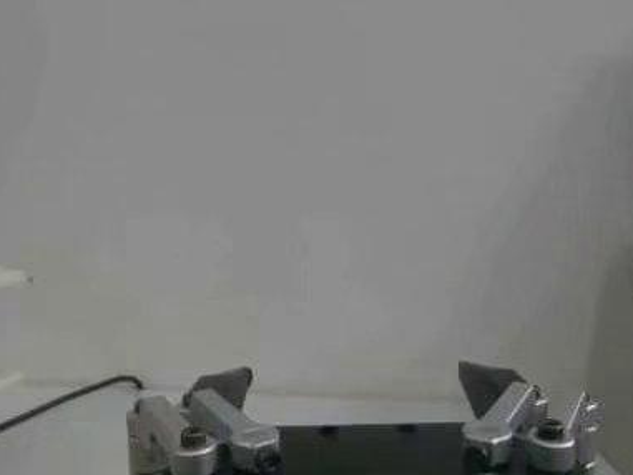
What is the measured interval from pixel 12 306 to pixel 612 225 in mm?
738

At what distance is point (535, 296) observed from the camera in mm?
643

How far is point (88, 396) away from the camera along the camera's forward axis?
2.079ft

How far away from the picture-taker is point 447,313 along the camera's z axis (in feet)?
2.130

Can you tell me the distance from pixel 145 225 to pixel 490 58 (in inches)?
17.78

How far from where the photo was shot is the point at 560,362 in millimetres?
646

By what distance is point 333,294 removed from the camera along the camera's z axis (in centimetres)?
65.7

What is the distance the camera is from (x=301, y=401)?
0.634m

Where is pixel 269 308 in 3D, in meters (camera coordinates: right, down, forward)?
(-0.056, 0.086, 0.663)

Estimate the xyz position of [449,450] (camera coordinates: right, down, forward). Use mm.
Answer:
(39, 62, 155)

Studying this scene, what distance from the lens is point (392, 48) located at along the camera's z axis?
63.2 centimetres

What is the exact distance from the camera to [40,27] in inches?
26.74

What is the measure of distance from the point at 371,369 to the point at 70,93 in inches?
19.51

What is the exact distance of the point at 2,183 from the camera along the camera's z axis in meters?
0.697

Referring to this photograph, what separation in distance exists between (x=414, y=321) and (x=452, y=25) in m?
0.345

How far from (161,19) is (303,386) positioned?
1.535 feet

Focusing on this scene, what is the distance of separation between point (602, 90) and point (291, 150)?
0.369 m

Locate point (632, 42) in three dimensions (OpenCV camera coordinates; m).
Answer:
(0.365, -0.225, 0.619)
